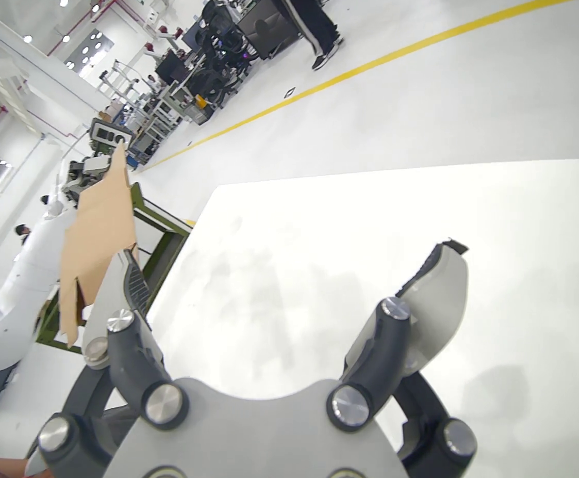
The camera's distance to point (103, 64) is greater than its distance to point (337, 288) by 342.1 centimetres.
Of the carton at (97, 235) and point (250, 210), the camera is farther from point (250, 210).
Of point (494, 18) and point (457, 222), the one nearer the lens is point (457, 222).
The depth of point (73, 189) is 36.0 centimetres.
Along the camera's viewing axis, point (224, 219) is 63.7 centimetres out.
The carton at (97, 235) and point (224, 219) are 38.7 centimetres apart.
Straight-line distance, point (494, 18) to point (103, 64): 541.3 centimetres.
